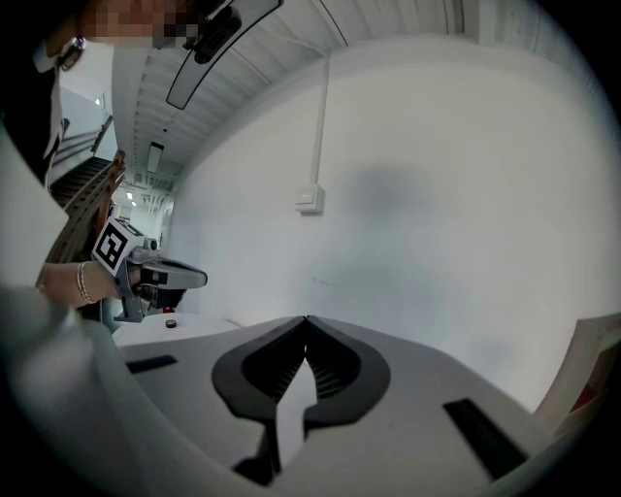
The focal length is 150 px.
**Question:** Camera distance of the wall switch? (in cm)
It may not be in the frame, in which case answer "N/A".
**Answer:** 45.7 cm

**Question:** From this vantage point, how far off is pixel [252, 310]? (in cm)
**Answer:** 61.1 cm

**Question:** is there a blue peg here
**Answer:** No

